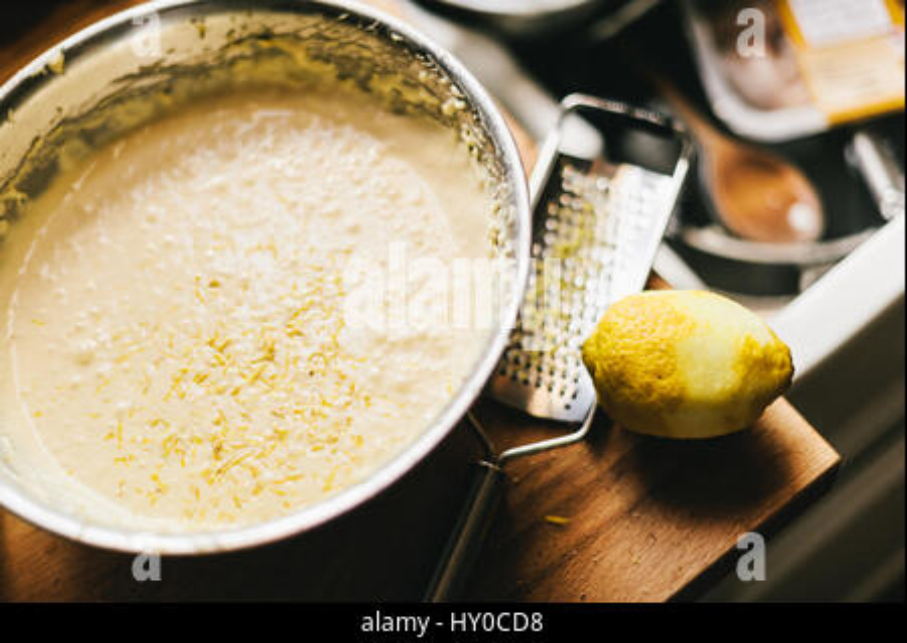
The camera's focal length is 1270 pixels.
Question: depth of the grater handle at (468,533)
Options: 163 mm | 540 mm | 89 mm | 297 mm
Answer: 540 mm

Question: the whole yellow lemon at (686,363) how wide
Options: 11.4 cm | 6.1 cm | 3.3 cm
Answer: 6.1 cm

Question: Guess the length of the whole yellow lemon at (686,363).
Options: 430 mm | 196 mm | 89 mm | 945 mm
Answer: 89 mm

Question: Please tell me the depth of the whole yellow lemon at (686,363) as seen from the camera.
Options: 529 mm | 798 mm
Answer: 529 mm

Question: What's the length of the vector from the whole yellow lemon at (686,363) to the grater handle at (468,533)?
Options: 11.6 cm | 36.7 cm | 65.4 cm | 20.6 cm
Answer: 11.6 cm

